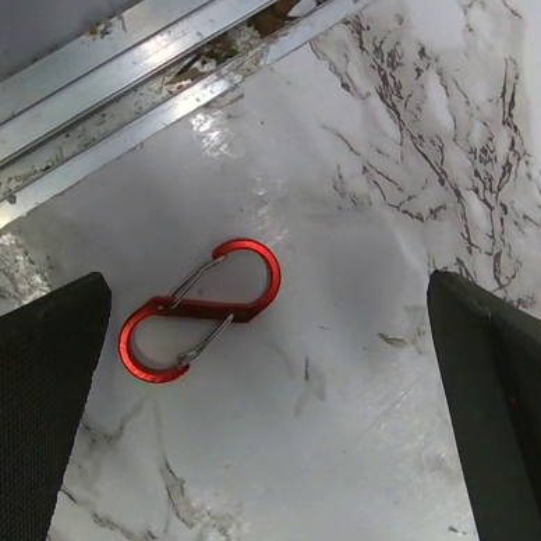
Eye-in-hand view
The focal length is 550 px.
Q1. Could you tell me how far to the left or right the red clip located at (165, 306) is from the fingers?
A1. Left 0.029 meters

